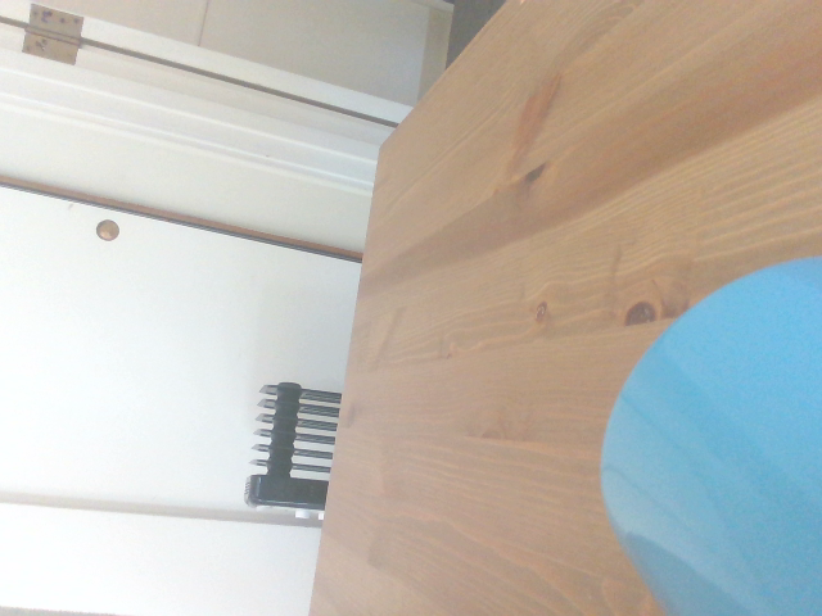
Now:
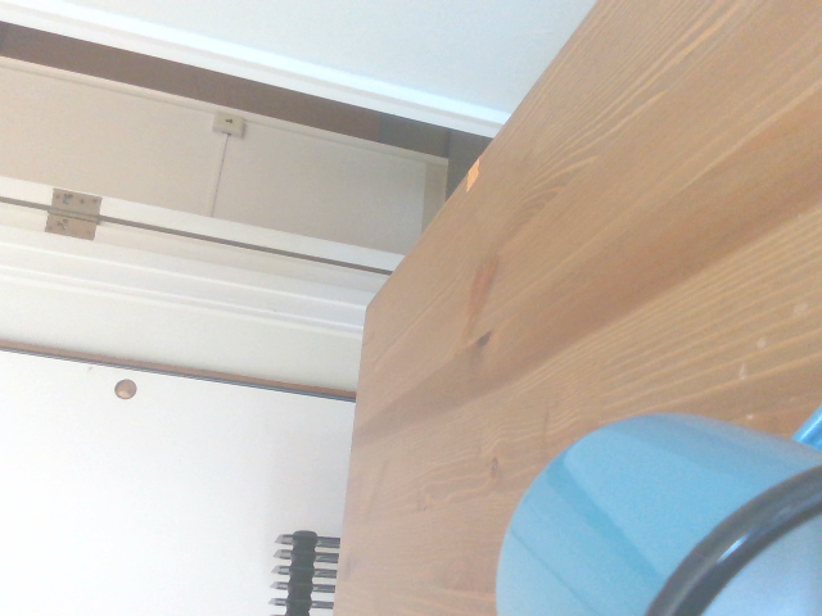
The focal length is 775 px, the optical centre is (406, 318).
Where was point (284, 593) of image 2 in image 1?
[267, 440]
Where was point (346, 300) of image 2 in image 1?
[343, 151]
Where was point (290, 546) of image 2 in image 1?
[275, 396]
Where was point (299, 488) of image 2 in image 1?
[285, 341]
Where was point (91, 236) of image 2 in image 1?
[72, 60]
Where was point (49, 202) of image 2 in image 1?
[26, 19]
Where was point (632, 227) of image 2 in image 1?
[765, 25]
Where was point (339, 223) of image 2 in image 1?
[335, 70]
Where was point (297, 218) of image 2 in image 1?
[290, 61]
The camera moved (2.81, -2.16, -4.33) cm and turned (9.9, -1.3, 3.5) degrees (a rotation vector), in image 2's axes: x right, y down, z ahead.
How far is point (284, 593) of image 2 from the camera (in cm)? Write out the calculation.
Match in image 1: (267, 440)
Lens distortion: small
Without the rotation = (267, 440) rotated by (-9.9, 1.3, -3.5) degrees = (292, 590)
Disparity in x = 292 - 284 = 8 px, too small to triangulate
Estimated depth: about 204.6 cm
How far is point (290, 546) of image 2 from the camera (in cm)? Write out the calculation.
Match in image 1: (275, 396)
Lens distortion: small
Without the rotation = (275, 396) rotated by (-9.9, 1.3, -3.5) degrees = (298, 542)
Disparity in x = 298 - 290 = 8 px, too small to triangulate
Estimated depth: about 203.7 cm
